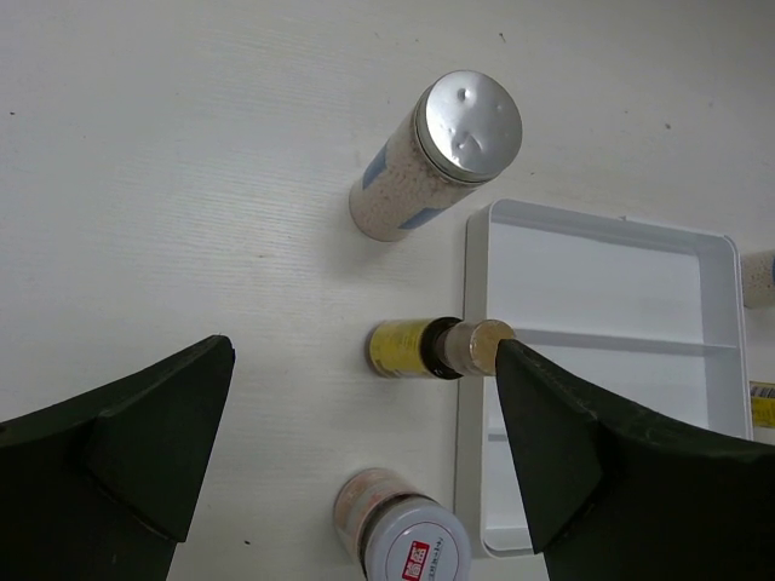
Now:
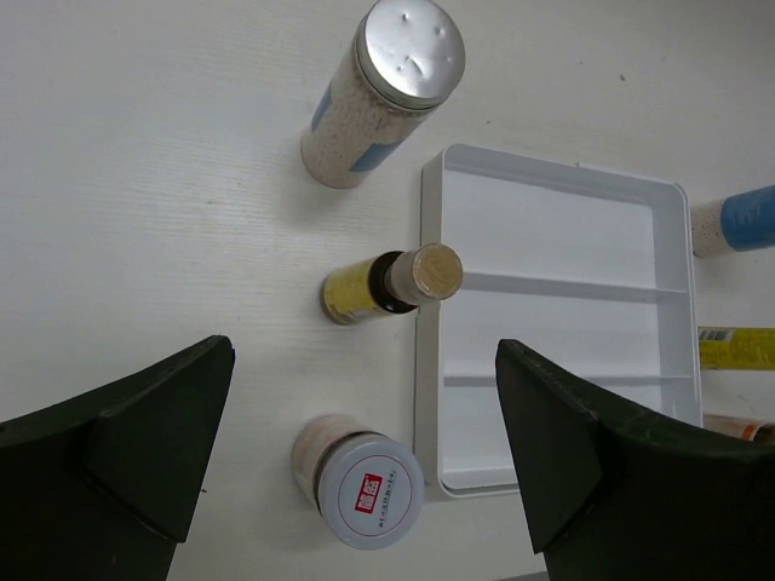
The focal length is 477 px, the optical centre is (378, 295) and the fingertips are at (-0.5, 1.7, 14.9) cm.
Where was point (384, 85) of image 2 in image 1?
[441, 159]
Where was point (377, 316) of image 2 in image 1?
[424, 377]
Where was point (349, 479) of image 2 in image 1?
[397, 546]
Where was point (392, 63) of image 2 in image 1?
[452, 139]
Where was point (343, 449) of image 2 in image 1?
[390, 513]
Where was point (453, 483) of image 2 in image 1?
[496, 545]
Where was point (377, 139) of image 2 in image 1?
[429, 204]
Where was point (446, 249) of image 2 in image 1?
[502, 326]
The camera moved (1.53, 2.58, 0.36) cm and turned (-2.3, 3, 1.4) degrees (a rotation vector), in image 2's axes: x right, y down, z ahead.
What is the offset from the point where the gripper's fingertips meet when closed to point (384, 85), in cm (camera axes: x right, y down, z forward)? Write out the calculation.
Same point in image 1: (441, 159)
Lens distortion: small
With the camera's turn undone = (441, 159) rotated by (2.3, -3, -1.4) degrees = (413, 138)
Disparity in y = 138 − 85 = 53 px
Pixels from centre = 138 − 295 = -157 px
Depth = (focal length × move down − pixels from centre × move ahead) ÷ disparity = (477 × 2.58 − (-157) × 0.36) ÷ 53 = (1230.66 − (-56.52)) ÷ 53 = 1287.18 ÷ 53 = 24.3 cm
Right of the camera = (x − centre x) × depth ÷ focal length = (384 − 378) × 24.3 ÷ 477 = 0.3 cm
Down from the camera = (y − centre y) × depth ÷ focal length = (85 − 295) × 24.3 ÷ 477 = -10.7 cm
From the fingertips = (right, down, depth) − fingertips = (0.3, -10.7, 24.3) − (-0.5, 1.7, 14.9) = (0.8, -12.4, 9.4) cm
Between the fingers? no
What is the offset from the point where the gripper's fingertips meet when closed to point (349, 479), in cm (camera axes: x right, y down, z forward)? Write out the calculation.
Same point in image 1: (397, 546)
Lens distortion: small
With the camera's turn undone = (397, 546) rotated by (2.3, -3, -1.4) degrees = (378, 522)
Disparity in y = 522 − 479 = 43 px
Pixels from centre = 522 − 295 = 227 px
Depth = (focal length × move down − pixels from centre × move ahead) ÷ disparity = (477 × 2.58 − 227 × 0.36) ÷ 43 = (1230.66 − 81.72) ÷ 43 = 1148.94 ÷ 43 = 26.7 cm
Right of the camera = (x − centre x) × depth ÷ focal length = (349 − 378) × 26.7 ÷ 477 = -1.6 cm
Down from the camera = (y − centre y) × depth ÷ focal length = (479 − 295) × 26.7 ÷ 477 = 10.3 cm
From the fingertips = (right, down, depth) − fingertips = (-1.6, 10.3, 26.7) − (-0.5, 1.7, 14.9) = (-1.1, 8.6, 11.8) cm
Between the fingers? no
